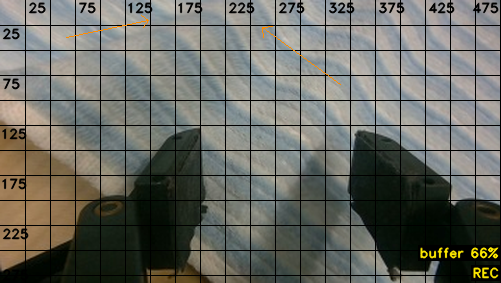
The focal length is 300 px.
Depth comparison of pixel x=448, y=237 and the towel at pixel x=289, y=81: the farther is the towel at pixel x=289, y=81.
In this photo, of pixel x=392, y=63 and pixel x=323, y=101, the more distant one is pixel x=392, y=63.
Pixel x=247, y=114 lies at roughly 12 cm from the camera.
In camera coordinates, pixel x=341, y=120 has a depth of 12 cm.
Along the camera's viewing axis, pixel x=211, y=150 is 11 cm out.
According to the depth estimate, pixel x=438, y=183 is 7 cm from the camera.
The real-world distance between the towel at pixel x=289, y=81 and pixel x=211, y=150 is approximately 5 cm.
